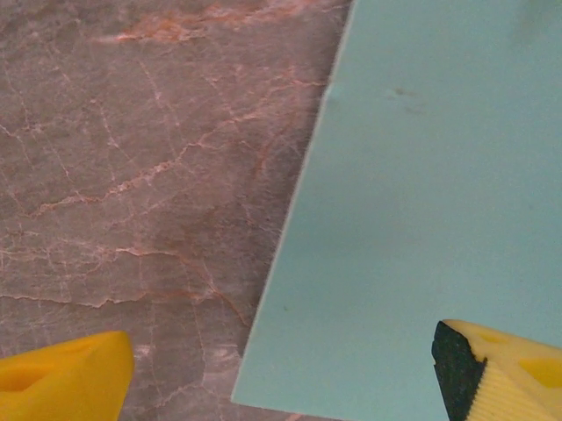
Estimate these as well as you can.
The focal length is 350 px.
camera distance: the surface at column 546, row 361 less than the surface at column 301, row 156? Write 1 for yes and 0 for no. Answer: 1
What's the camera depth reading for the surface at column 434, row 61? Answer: 5.0 inches
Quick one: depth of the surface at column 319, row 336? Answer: 5.6 inches
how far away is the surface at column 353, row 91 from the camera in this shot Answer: 5.1 inches
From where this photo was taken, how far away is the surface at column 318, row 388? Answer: 5.8 inches
